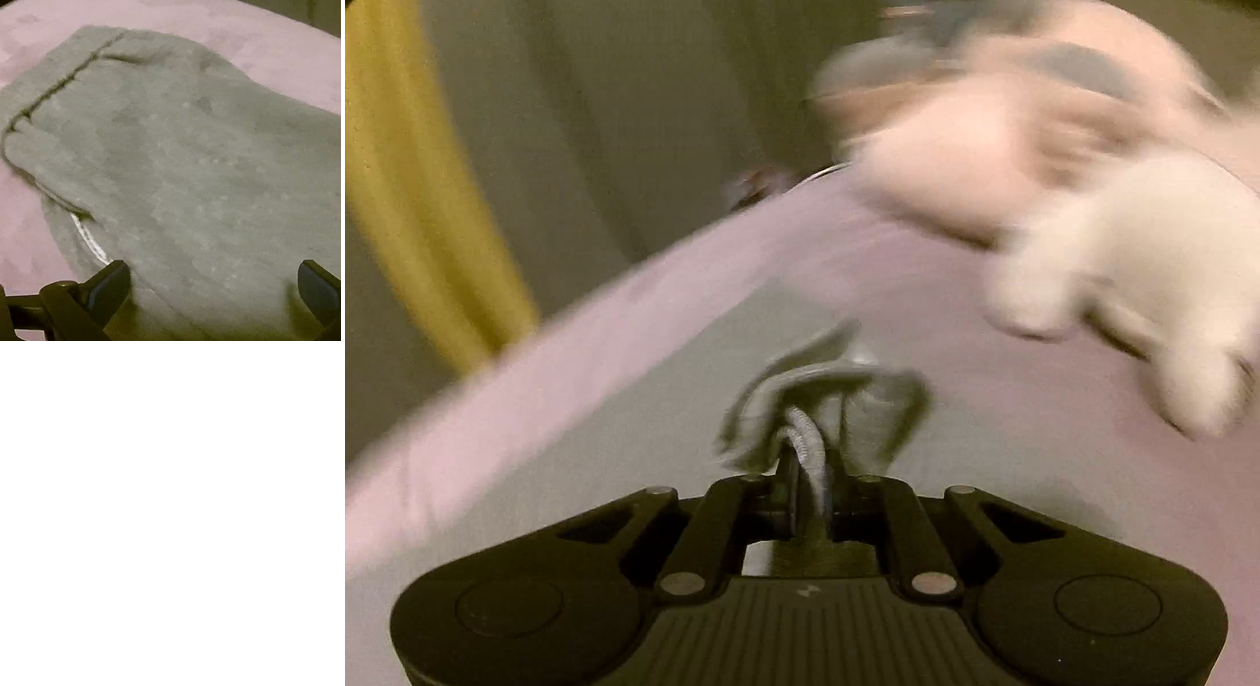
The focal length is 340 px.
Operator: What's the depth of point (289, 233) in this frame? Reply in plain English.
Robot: The camera sees point (289, 233) at a depth of 7.6 in.
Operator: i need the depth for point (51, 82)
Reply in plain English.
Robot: The range from the camera to point (51, 82) is 9.8 in.
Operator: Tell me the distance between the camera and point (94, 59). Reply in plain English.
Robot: Relative to the camera, point (94, 59) sits at a depth of 10.6 in.
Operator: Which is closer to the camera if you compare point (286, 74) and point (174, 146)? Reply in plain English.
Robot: In the depth comparison of point (286, 74) and point (174, 146), the closer one is point (174, 146).
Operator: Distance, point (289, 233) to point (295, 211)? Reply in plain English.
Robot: Straight-line distance, point (289, 233) to point (295, 211): 0.7 in.
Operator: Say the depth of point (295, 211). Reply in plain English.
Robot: The camera depth at point (295, 211) is 8.1 in.
